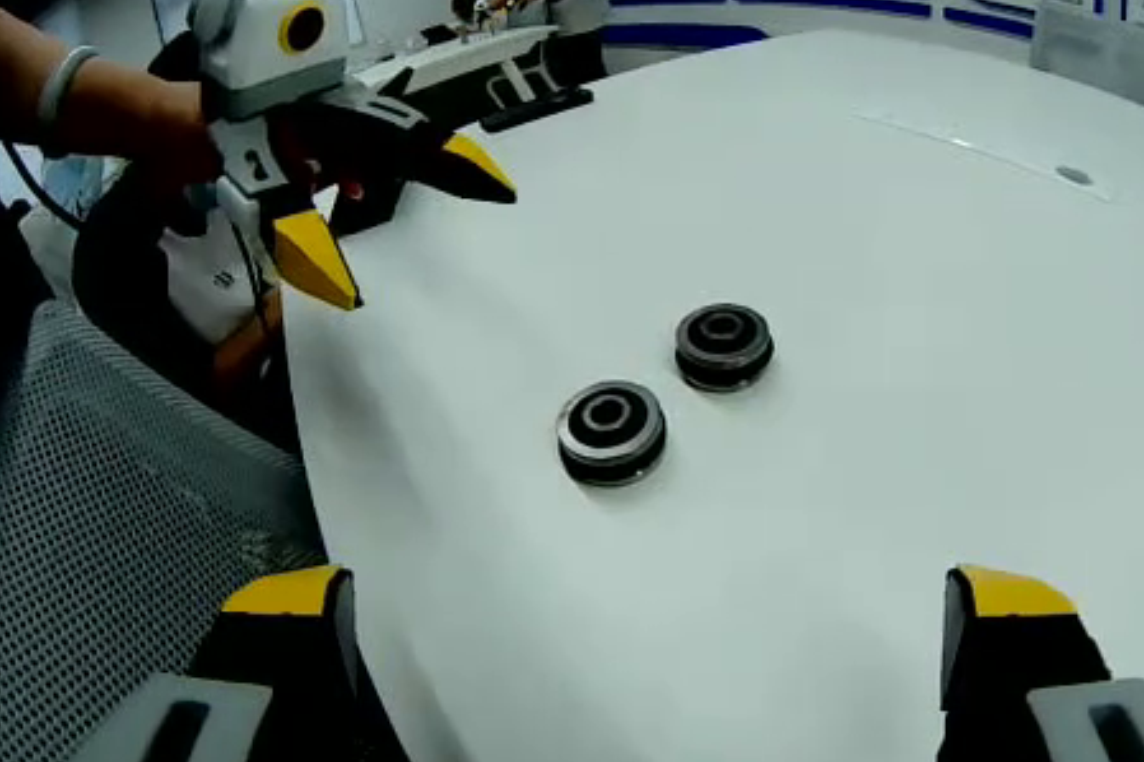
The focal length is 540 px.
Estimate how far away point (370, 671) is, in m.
0.14
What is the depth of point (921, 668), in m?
0.12
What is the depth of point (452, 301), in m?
0.33
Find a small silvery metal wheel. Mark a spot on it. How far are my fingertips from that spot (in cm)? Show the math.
Where the fingertips would meet: pixel (665, 571), depth ≈ 12.5 cm
Small silvery metal wheel: pixel (607, 431), depth ≈ 19.8 cm
Ahead = object depth - fingertip depth = 19.8 - 12.5 = 7.3 cm
Right of the fingertips ≈ -2.0 cm
Down from the fingertips ≈ -2.2 cm
Distance = √(ahead² + right² + down²) = √(7.3² + (-2.0)² + (-2.2)²) = 7.9 cm
